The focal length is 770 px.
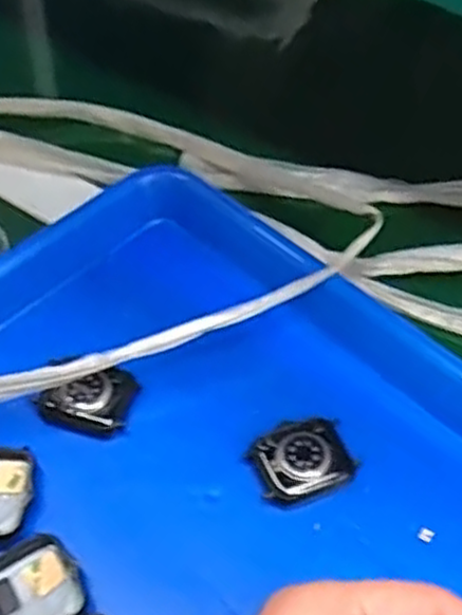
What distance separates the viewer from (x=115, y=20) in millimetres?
1245

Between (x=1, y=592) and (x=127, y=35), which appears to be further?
(x=127, y=35)

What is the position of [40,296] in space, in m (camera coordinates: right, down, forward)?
(-0.102, -0.005, 0.415)

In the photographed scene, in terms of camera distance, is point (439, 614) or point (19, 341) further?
point (19, 341)

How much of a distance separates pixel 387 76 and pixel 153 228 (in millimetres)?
1921

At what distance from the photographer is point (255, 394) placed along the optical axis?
0.380 metres

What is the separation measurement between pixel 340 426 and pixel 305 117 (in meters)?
1.920

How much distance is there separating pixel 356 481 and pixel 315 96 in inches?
78.11

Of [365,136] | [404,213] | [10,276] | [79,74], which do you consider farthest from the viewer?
[365,136]

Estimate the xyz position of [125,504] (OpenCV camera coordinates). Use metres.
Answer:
(-0.048, 0.089, 0.341)

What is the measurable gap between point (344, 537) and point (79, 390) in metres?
0.143

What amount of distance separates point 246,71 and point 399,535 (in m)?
1.880

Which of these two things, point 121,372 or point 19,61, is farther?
point 19,61

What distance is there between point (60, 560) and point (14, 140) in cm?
28.8

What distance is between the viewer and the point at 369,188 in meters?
0.483

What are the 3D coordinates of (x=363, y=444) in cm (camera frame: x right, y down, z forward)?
(6.3, 6.5, 36.2)

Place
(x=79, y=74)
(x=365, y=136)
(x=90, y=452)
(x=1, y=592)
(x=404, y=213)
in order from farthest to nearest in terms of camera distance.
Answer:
(x=365, y=136) > (x=79, y=74) > (x=404, y=213) > (x=90, y=452) > (x=1, y=592)

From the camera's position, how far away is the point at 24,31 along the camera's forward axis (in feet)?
3.517

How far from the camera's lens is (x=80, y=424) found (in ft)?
1.191

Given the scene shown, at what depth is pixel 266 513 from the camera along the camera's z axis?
34.0 centimetres

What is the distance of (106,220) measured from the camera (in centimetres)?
42.6

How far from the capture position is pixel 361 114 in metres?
2.255

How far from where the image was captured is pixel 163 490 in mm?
347
